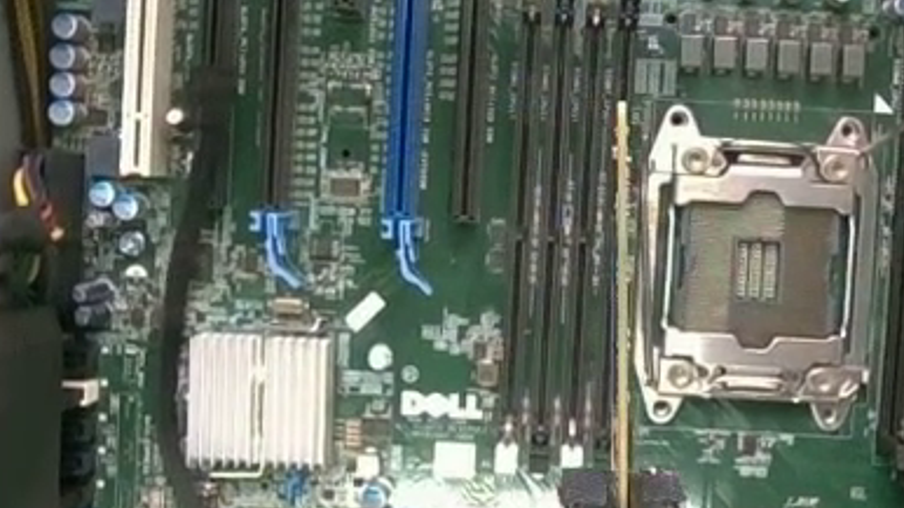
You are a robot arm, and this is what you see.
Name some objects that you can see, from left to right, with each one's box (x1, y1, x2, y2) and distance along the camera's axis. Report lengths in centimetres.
1. silver heatsink: [185, 332, 335, 468]; 29.6 cm
2. black memory slot: [504, 5, 541, 421]; 29.6 cm
3. black memory slot: [567, 9, 604, 440]; 29.9 cm
4. silver CPU socket: [635, 105, 876, 428]; 30.0 cm

